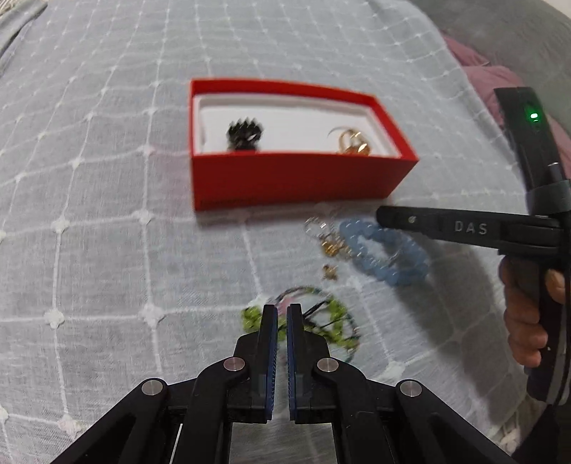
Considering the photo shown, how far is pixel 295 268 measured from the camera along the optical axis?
179 mm

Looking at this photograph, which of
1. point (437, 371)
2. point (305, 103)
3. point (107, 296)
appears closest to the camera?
point (107, 296)

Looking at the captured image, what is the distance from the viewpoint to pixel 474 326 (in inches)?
7.22

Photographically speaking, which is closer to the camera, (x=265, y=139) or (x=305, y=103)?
(x=265, y=139)

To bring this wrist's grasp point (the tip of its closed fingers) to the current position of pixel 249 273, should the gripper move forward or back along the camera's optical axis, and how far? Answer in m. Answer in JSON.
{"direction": "forward", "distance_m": 0.038}

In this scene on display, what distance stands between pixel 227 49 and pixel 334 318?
43.8 centimetres

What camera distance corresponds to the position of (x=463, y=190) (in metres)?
0.29

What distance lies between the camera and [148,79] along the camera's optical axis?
260 millimetres

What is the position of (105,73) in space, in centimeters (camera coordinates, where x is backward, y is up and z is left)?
(-25.8, 24.6, 26.9)

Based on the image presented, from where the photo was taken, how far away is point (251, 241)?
18.2 centimetres

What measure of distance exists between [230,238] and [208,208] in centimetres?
2.9

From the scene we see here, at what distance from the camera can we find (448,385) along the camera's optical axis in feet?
0.49

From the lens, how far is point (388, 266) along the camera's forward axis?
0.20 m

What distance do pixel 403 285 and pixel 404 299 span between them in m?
0.01

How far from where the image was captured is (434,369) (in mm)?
156

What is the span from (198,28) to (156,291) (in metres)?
0.56

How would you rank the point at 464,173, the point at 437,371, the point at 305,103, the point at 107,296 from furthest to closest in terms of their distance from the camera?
the point at 464,173, the point at 305,103, the point at 437,371, the point at 107,296

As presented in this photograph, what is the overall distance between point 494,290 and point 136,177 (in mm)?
363

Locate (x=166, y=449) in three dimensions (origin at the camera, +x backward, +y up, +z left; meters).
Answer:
(-0.050, -0.059, 0.034)

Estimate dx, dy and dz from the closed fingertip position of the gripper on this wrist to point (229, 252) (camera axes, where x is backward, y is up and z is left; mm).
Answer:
(-42, 26, 38)

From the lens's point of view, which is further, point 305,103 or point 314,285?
point 305,103

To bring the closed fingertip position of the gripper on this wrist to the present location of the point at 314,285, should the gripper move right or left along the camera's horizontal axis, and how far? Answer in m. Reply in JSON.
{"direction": "right", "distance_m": 0.020}

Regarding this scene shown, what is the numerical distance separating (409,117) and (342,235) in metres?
0.29

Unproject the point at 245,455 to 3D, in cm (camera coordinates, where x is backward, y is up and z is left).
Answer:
(-10.7, -12.1, 2.2)

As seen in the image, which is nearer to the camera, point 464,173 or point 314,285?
point 314,285

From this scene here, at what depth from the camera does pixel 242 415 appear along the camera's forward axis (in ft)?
0.21

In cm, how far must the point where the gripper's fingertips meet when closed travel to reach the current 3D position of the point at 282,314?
3.2
